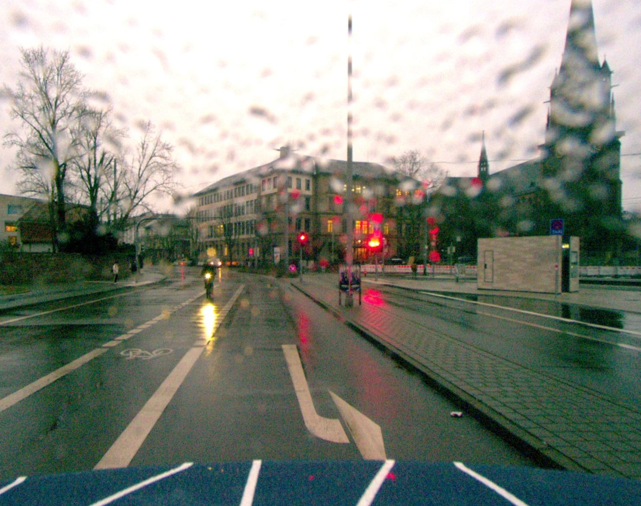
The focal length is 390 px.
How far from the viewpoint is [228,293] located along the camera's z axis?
19590 mm

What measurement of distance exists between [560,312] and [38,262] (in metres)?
30.8

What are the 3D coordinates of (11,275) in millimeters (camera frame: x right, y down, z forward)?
(-21110, 1456, 23680)

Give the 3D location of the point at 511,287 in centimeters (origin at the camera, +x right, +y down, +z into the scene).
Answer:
(938, 176, 2181)

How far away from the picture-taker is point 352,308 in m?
12.3

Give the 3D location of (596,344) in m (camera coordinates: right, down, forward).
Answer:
(5.50, 1.89, 9.04)

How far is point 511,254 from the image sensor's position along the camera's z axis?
71.6 ft

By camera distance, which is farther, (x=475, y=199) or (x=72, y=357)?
(x=475, y=199)

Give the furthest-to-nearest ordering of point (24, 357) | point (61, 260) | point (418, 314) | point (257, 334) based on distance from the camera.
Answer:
point (61, 260) → point (418, 314) → point (257, 334) → point (24, 357)

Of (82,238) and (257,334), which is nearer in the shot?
(257,334)

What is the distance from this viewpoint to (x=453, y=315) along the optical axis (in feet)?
40.8

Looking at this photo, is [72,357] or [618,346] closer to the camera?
[72,357]

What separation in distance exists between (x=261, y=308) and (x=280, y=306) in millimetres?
942

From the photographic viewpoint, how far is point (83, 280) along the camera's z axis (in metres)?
29.5

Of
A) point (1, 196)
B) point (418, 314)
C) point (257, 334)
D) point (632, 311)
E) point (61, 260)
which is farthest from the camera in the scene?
point (1, 196)

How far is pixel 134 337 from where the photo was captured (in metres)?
8.40

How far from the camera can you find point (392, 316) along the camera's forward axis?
38.7ft

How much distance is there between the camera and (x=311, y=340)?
325 inches

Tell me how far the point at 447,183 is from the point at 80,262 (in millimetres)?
55206

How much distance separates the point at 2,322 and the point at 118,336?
5.28 m

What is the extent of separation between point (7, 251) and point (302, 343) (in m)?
27.1

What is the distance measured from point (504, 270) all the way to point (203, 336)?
17.9 meters

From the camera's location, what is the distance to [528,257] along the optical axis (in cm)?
2127
